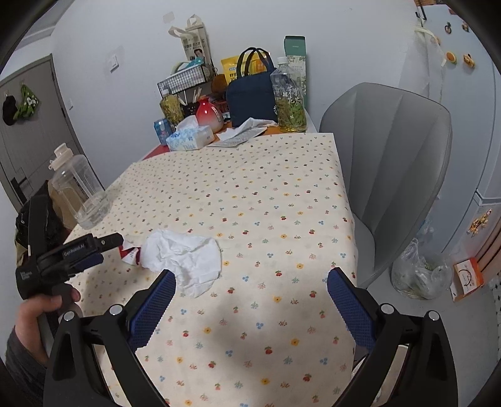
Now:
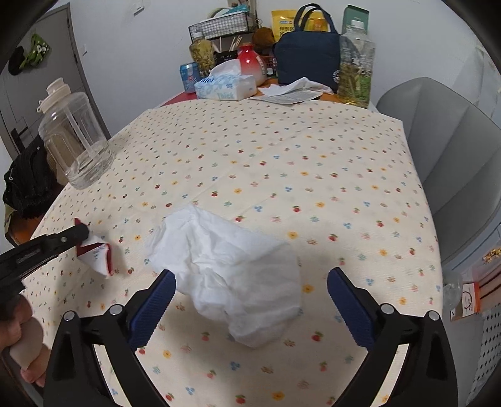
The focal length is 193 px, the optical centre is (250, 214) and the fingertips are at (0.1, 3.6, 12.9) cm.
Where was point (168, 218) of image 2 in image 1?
[149, 237]
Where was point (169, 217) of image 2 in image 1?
[150, 236]
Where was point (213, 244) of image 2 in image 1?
[170, 245]
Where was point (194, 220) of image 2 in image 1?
[161, 235]
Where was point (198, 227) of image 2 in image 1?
[163, 239]
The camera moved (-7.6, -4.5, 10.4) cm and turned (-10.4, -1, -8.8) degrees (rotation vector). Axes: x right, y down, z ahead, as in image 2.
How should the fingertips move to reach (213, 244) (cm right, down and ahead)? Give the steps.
Same point in image 1: (170, 245)
Lens distortion: small
Corrected for the turn = (170, 245) rotated by (10.4, 1, 8.8) degrees = (173, 198)
Parallax in y = 198 - 244 = -46 px
Pixels from centre = 198 - 214 = -16 px
Depth = (focal length * move down - pixels from centre * move ahead) / parallax = (193 * (-4.5) - (-16) * 10.4) / (-46) = (-868.5 - (-166.4)) / (-46) = -702.1 / (-46) = 15.3 cm
Right of the camera = (x - centre x) * depth / focal length = (213 - 250) * 15.3 / 193 = -2.9 cm
Down from the camera = (y - centre y) * depth / focal length = (244 - 214) * 15.3 / 193 = 2.4 cm
From the fingertips = (right, down, depth) - fingertips = (-2.9, 2.4, 15.3) - (0.1, 3.6, 12.9) = (-3.0, -1.2, 2.4) cm
Between the fingers? no
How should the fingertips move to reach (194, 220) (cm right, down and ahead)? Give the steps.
Same point in image 1: (161, 235)
Lens distortion: small
Corrected for the turn = (161, 235) rotated by (10.4, 1, 8.8) degrees = (165, 186)
Parallax in y = 186 - 220 = -34 px
Pixels from centre = 186 - 214 = -28 px
Depth = (focal length * move down - pixels from centre * move ahead) / parallax = (193 * (-4.5) - (-28) * 10.4) / (-34) = (-868.5 - (-291.2)) / (-34) = -577.3 / (-34) = 17.0 cm
Right of the camera = (x - centre x) * depth / focal length = (194 - 250) * 17.0 / 193 = -4.9 cm
Down from the camera = (y - centre y) * depth / focal length = (220 - 214) * 17.0 / 193 = 0.5 cm
From the fingertips = (right, down, depth) - fingertips = (-4.9, 0.5, 17.0) - (0.1, 3.6, 12.9) = (-5.0, -3.1, 4.1) cm
Between the fingers? no
